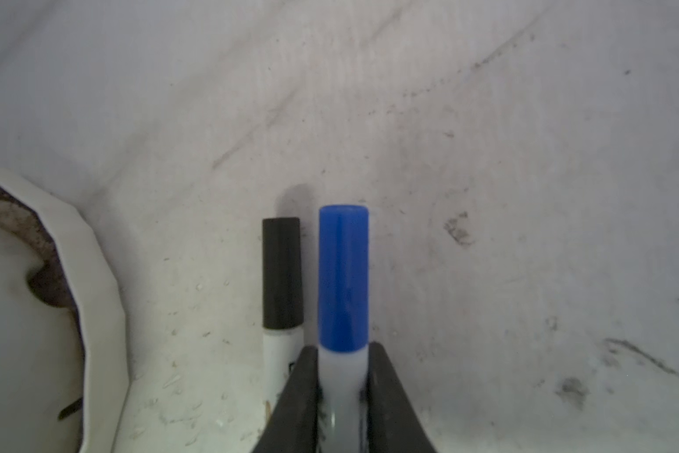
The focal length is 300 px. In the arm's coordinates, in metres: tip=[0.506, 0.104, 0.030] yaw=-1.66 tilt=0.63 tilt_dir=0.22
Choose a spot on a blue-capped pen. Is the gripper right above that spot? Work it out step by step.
Blue-capped pen: at (342, 277)
Spot straight below the gripper: (335, 359)
Offset right in the image ≈ 0.007 m
Offset up in the image ≈ 0.027 m
Image right, in the arm's axes = (cos(yaw), sin(yaw)) = (cos(-1.66), sin(-1.66)) = (-0.089, -0.996)
Image up, in the arm's axes = (-sin(yaw), cos(yaw)) = (0.996, -0.089)
Move = offset right × image right + offset up × image up = 0.007 × (-0.089, -0.996) + 0.027 × (0.996, -0.089) = (0.026, -0.009) m
New position = tip + move = (0.506, 0.104) + (0.026, -0.009) = (0.532, 0.095) m
Length of the move = √(0.026² + (-0.009)²) = 0.028 m
Lined up (within 0.02 m)? 0.028 ≥ 0.02, so no
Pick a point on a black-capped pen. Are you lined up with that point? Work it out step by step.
Black-capped pen: at (283, 273)
Spot straight below the gripper: (335, 359)
Offset right in the image ≈ -0.017 m
Offset up in the image ≈ 0.026 m
Image right, in the arm's axes = (cos(yaw), sin(yaw)) = (cos(-1.66), sin(-1.66)) = (-0.089, -0.996)
Image up, in the arm's axes = (-sin(yaw), cos(yaw)) = (0.996, -0.089)
Move = offset right × image right + offset up × image up = -0.017 × (-0.089, -0.996) + 0.026 × (0.996, -0.089) = (0.027, 0.015) m
New position = tip + move = (0.506, 0.104) + (0.027, 0.015) = (0.533, 0.119) m
Length of the move = √(0.027² + 0.015²) = 0.031 m
Lined up (within 0.02 m)? 0.031 ≥ 0.02, so no
